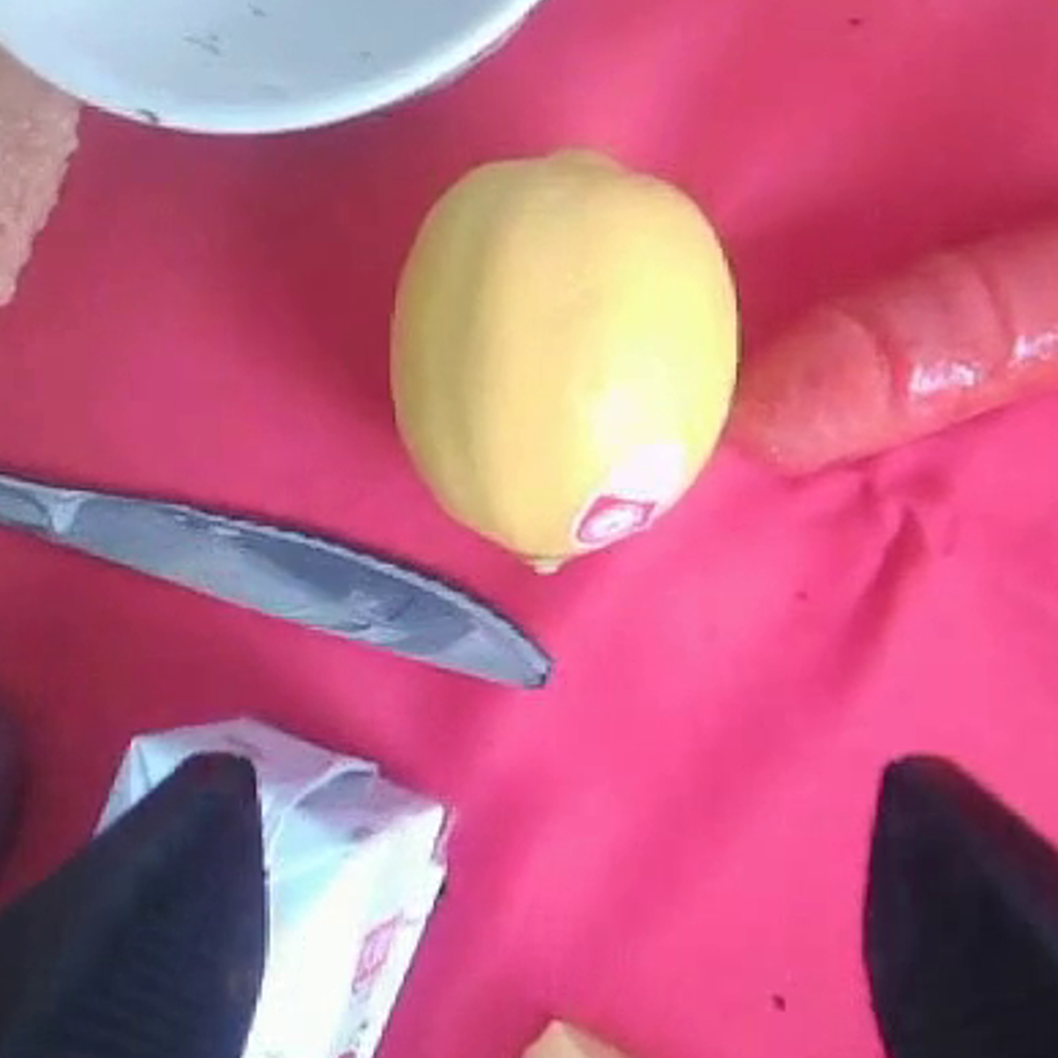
the lemon width estimate ... 5.6 centimeters
